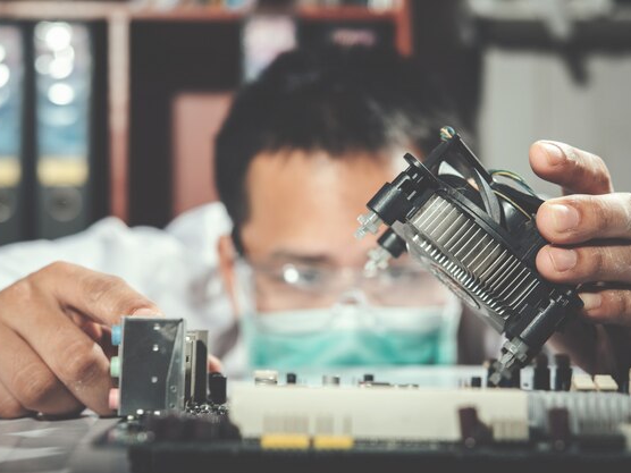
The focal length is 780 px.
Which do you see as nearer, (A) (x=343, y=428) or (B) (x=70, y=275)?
(A) (x=343, y=428)

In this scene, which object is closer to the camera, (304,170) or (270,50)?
(304,170)

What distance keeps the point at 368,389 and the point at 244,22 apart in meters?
1.92

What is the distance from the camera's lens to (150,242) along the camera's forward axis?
2.03 metres

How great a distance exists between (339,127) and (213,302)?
0.70m

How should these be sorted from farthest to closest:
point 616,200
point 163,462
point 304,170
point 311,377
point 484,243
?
point 304,170, point 311,377, point 616,200, point 484,243, point 163,462

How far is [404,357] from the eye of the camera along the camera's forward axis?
1561 mm

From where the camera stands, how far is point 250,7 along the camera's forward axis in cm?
226

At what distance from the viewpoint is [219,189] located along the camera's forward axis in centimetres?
175

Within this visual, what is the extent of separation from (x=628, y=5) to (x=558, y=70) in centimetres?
27

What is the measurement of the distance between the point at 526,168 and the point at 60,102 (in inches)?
52.1

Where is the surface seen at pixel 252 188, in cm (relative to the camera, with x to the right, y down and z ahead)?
(-13, -10, 160)

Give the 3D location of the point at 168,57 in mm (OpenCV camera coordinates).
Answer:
(-453, -553, 2386)

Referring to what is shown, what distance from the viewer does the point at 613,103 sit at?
91.3 inches

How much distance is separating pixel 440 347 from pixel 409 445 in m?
1.13

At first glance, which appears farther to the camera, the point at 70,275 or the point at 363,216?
the point at 70,275

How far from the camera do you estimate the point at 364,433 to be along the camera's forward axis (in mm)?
487

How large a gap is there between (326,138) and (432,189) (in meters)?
0.94

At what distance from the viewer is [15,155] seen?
2.04 meters

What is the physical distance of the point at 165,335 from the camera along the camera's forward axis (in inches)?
22.9

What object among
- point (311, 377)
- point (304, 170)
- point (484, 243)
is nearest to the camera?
point (484, 243)

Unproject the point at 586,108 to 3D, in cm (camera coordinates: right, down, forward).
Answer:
(80, -38, 231)

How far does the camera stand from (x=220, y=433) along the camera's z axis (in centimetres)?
48
